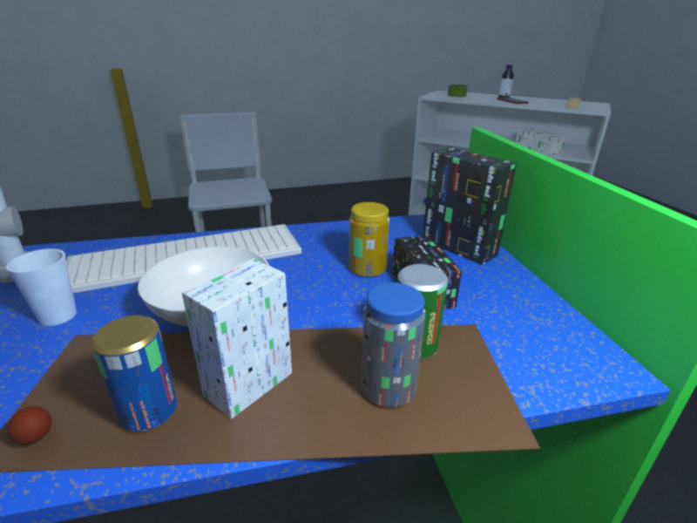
Looking at this photo, what's the depth of the box @ (468, 202)? I need it in centimeters. Answer in JSON.
=> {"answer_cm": 82.2}
So how far away from us is the cup @ (44, 284) in this picture? I need it in centimeters. Answer in JSON.
=> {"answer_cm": 62.5}
What's the depth to the jar @ (392, 343)? I need it in centimeters. Answer in JSON.
=> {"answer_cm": 47.3}
What depth does the camera see the point at (332, 456) at? I need it in centimeters. Answer in JSON.
=> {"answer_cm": 46.7}
When you look at this picture and think about how far things are from the camera, which would you say is nearer, the point at (647, 334) or the ball @ (29, 425)? Answer in JSON.
=> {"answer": "ball @ (29, 425)"}
